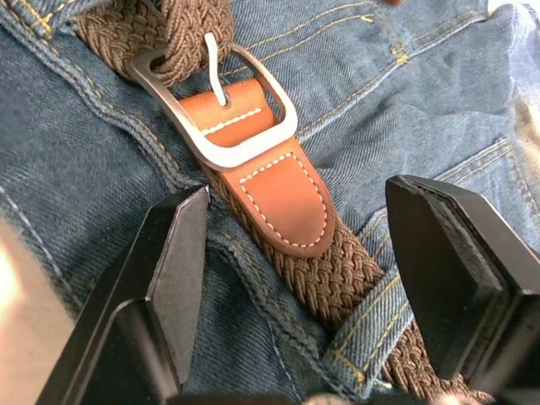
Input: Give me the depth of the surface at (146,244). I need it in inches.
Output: Approx. 2.9 in.
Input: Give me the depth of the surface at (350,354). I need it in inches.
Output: Approx. 3.7 in.
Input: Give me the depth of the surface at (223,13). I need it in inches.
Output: Approx. 4.2 in.
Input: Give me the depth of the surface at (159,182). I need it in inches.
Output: Approx. 3.9 in.
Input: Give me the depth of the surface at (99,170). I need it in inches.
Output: Approx. 3.6 in.
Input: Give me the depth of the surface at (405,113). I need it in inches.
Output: Approx. 6.6 in.
